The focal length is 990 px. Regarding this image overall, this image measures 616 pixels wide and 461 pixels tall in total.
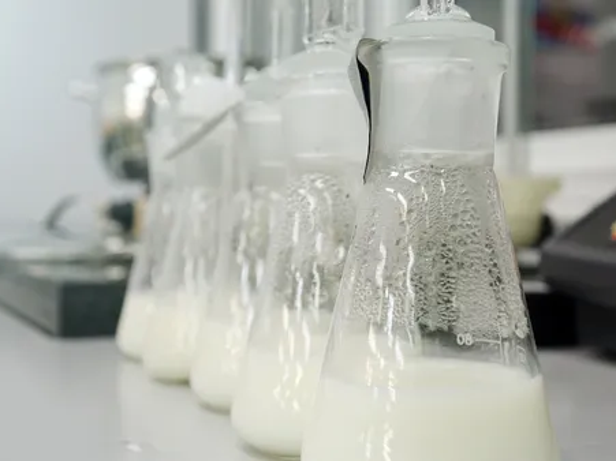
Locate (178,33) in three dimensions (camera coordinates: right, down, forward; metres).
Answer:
(-0.35, -0.53, 2.63)

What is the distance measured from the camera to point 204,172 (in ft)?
2.18

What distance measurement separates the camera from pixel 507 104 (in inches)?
61.6

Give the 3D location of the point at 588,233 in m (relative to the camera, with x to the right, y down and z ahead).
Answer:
(0.21, 0.00, 0.75)

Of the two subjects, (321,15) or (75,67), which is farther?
(75,67)

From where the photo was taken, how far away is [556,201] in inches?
52.4

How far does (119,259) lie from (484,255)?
77cm

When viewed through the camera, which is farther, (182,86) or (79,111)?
(79,111)

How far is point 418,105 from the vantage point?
368 mm

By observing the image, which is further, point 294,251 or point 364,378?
point 294,251

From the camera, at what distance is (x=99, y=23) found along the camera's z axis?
250 cm

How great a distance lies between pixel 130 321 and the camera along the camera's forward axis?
28.6 inches

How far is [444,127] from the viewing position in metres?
0.37

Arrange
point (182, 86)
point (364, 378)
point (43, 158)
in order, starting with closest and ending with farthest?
point (364, 378)
point (182, 86)
point (43, 158)

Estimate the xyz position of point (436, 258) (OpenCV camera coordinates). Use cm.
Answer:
(5, 1, 38)

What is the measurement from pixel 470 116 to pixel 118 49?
2.26m

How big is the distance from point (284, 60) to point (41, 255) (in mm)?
749

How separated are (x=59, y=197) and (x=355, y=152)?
2101 mm

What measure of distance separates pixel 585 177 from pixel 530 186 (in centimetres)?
36

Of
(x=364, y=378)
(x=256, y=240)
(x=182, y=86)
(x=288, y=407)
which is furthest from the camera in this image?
(x=182, y=86)

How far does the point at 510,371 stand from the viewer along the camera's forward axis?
0.38 metres

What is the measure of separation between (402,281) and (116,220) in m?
1.10

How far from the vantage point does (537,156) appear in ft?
4.87
